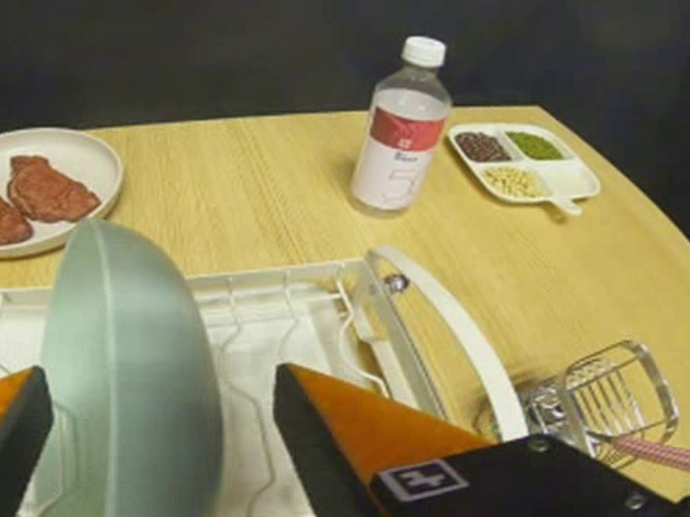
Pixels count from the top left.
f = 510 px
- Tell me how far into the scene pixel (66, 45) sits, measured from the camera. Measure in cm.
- 43.8 cm
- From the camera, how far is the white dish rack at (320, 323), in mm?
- 349 mm
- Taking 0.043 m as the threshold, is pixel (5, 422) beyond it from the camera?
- Yes
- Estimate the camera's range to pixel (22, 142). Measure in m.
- 0.425 m
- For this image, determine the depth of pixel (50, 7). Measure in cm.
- 39.6 cm
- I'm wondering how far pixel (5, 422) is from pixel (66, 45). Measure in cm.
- 50.6 cm
